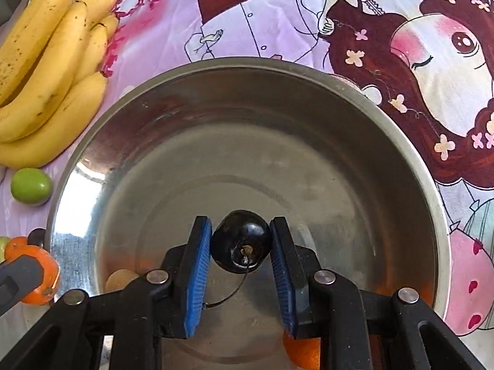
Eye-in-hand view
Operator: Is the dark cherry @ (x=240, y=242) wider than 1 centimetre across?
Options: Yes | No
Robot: Yes
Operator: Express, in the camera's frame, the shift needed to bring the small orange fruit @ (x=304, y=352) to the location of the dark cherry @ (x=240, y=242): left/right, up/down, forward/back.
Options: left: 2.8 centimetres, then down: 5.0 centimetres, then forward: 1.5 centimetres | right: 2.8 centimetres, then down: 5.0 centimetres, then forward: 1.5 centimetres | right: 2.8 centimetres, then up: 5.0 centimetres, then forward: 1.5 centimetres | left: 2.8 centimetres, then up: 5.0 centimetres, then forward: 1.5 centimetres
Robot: left: 2.8 centimetres, then up: 5.0 centimetres, then forward: 1.5 centimetres
